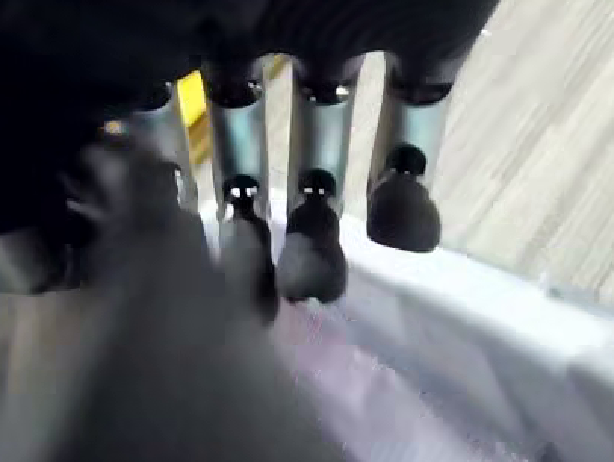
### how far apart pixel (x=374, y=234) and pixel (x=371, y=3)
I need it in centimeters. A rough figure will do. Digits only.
6

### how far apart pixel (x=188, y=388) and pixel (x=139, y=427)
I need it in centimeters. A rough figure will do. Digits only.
1

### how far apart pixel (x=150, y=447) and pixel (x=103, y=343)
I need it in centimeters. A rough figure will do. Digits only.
2

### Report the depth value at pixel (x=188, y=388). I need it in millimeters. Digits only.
90

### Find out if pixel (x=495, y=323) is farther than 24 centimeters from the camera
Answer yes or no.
no

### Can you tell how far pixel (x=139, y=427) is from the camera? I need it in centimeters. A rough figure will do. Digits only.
8

